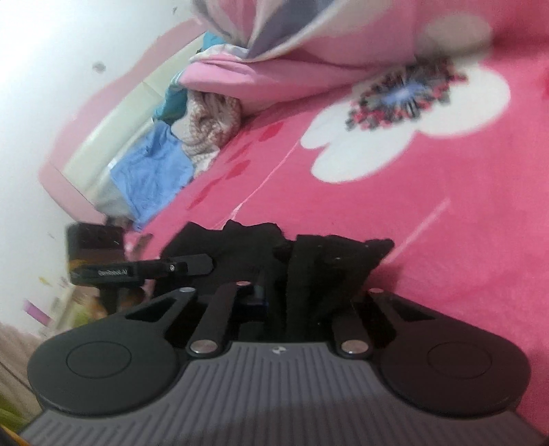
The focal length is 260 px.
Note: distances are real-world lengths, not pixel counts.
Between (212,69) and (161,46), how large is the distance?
1169 millimetres

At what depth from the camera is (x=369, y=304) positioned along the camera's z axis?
0.078 meters

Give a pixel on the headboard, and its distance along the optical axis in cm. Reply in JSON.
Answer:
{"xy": [113, 116], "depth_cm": 104.2}

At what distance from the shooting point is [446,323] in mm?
57

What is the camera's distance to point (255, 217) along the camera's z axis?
0.256 m

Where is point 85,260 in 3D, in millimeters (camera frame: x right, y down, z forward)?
(-226, 57, 232)

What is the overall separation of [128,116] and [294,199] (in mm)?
1256

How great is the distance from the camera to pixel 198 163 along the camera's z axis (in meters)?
0.576

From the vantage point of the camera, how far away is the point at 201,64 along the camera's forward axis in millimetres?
446

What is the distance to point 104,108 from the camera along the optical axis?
1027 millimetres

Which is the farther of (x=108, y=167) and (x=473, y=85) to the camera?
(x=108, y=167)

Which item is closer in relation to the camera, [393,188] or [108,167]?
[393,188]

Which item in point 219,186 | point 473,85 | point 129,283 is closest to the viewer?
point 473,85

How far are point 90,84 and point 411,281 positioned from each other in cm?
157.3

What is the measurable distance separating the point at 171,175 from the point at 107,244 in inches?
15.52

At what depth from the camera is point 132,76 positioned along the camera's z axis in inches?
43.06

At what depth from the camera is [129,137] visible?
1.094m

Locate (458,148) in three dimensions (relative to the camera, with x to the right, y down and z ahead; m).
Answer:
(0.121, -0.043, 0.137)
